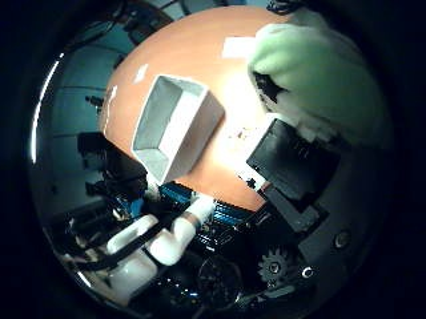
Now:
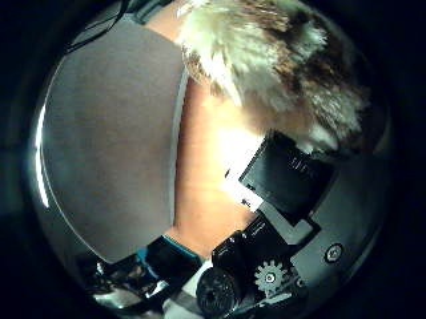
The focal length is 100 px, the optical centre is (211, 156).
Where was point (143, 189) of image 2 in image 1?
[196, 149]
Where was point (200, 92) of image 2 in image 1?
[222, 125]
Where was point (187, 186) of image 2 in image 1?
[206, 153]
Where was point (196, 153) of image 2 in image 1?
[215, 143]
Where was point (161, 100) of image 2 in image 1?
[212, 124]
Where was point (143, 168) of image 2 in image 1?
[200, 142]
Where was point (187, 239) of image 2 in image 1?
[193, 181]
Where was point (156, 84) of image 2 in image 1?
[213, 120]
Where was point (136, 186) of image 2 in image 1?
[195, 147]
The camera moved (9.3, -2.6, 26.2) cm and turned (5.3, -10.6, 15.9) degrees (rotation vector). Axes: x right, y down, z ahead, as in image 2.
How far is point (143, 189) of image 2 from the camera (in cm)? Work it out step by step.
Match in image 1: (196, 149)
Lens distortion: too large to triangulate
Estimated depth ≈ 10.3 cm
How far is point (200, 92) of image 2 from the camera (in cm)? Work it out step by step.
Match in image 1: (222, 125)
Lens distortion: too large to triangulate
Estimated depth ≈ 10.4 cm
